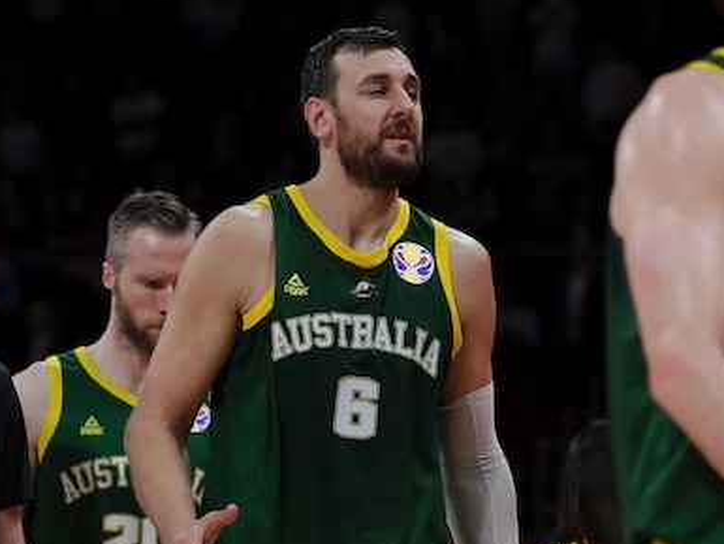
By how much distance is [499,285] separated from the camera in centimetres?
3145

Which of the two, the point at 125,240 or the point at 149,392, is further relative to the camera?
the point at 125,240

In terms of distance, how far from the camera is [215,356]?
10762 mm

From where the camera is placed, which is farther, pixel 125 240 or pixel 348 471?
pixel 125 240

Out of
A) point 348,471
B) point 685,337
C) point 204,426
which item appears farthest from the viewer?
point 204,426

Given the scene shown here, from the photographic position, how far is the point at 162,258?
1366 centimetres

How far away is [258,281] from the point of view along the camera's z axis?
1079 cm

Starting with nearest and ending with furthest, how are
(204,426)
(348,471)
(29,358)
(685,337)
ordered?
1. (685,337)
2. (348,471)
3. (204,426)
4. (29,358)

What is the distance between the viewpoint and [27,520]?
13832mm

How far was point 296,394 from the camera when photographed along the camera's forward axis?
10.6 meters

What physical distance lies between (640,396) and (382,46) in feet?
13.2

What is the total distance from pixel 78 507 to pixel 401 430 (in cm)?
299

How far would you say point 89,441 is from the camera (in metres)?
13.5

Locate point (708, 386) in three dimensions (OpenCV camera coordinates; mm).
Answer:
(558, 185, 6516)

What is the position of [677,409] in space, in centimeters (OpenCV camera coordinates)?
(52, 22, 659)

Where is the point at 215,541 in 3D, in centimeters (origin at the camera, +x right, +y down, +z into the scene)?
(-38, 69, 1037)

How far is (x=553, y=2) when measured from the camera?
3643 centimetres

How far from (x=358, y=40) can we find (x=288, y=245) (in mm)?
707

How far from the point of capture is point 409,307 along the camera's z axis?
35.7 feet

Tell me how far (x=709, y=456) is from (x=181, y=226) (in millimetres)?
7471

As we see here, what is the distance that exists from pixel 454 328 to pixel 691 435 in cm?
441

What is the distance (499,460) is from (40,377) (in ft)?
9.61

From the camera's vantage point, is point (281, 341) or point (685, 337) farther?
point (281, 341)
